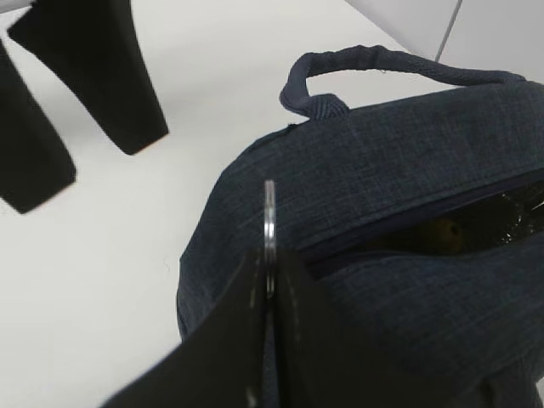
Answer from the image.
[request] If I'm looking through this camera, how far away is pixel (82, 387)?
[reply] 0.316 m
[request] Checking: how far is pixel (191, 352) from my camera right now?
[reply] 0.070 m
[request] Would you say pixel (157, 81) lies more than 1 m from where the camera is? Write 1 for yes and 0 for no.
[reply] 0
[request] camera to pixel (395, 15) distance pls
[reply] 0.589 m
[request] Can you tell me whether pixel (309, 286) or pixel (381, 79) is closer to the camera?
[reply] Pixel (309, 286)
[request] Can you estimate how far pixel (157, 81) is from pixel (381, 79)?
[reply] 0.285 m
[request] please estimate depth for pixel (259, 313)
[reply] 0.084 m
